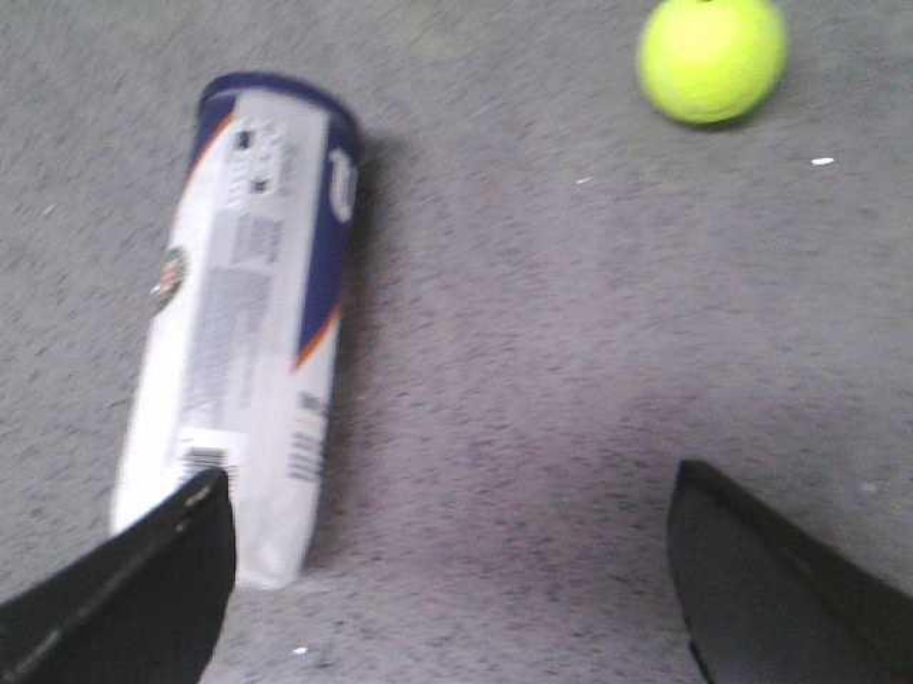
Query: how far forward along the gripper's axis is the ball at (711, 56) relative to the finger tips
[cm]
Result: 26.4 cm
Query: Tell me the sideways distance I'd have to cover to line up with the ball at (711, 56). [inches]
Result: right 4.7 in
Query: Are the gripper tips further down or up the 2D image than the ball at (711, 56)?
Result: down
